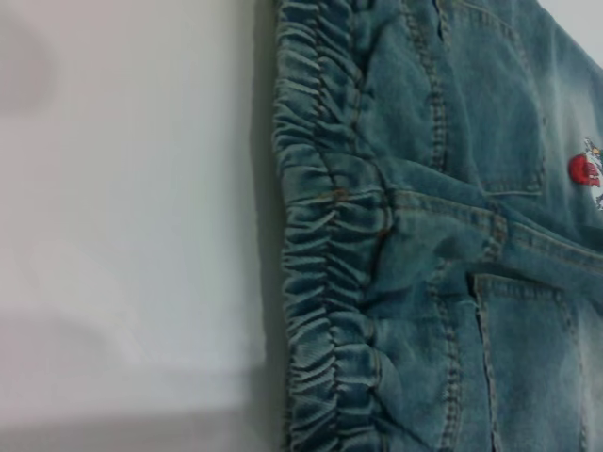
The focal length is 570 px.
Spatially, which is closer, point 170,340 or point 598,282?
point 170,340

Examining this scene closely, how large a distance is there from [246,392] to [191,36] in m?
0.147

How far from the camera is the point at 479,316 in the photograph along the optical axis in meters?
0.322

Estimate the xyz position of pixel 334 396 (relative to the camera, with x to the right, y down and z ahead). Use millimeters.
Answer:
(16, 68, 234)

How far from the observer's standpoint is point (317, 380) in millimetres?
229

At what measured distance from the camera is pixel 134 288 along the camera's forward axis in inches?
8.02

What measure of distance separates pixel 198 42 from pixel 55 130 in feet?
0.247

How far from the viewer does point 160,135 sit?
22.0 centimetres

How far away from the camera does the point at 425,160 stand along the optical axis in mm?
301

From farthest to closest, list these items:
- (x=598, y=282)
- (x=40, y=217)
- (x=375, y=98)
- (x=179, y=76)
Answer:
(x=598, y=282), (x=375, y=98), (x=179, y=76), (x=40, y=217)

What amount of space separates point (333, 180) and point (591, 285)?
0.207 metres

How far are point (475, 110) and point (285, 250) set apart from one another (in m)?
0.187

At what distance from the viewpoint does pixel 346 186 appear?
248 mm

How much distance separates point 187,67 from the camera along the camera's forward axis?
0.234 metres

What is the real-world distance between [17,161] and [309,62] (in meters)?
0.132

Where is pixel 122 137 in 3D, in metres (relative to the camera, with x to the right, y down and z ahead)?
(-0.063, -0.033, 0.209)

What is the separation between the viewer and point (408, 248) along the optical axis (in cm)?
26.6

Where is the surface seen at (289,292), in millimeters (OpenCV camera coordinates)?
(-2, 26, 235)

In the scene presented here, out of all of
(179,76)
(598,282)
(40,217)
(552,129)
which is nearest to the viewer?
(40,217)

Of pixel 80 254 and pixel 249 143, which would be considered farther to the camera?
pixel 249 143

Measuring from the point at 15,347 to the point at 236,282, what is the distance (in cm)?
8.6

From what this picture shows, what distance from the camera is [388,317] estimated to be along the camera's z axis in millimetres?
269

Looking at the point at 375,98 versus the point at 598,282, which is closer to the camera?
the point at 375,98
